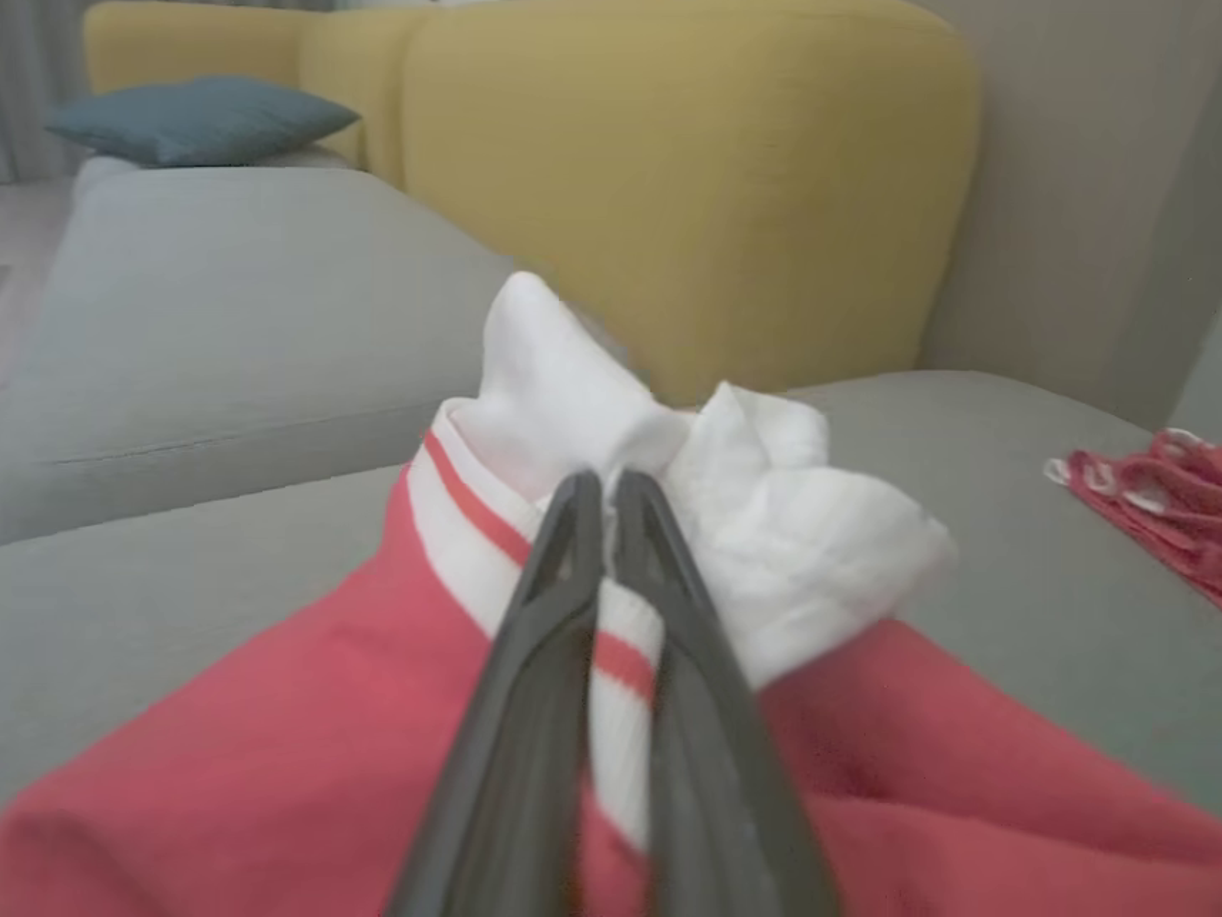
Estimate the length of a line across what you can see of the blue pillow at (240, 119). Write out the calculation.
Physical size ≈ 66.4 cm
Endpoints: (46, 126), (358, 116)
Size in pixels = √((358 − 46)² + (126 − 116)²) = 312 px
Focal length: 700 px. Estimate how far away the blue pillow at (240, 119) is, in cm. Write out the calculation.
Depth = focal length × physical size / size in pixels = 700 × 66.4 / 312 = 149.0 cm
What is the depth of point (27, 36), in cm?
269.8
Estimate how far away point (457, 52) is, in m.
1.16
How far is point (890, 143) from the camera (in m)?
0.64
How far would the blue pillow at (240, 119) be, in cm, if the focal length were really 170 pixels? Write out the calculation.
Depth = focal length × physical size / size in pixels = 170 × 66.4 / 312 = 36.2 cm
